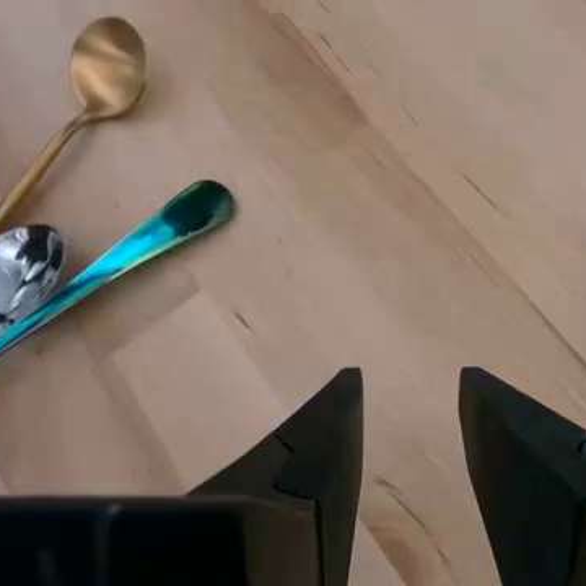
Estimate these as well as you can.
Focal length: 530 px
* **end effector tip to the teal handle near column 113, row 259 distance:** 136 mm
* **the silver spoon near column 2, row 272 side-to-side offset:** left: 141 mm
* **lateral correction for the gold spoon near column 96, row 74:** left
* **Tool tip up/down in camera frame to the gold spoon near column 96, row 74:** up
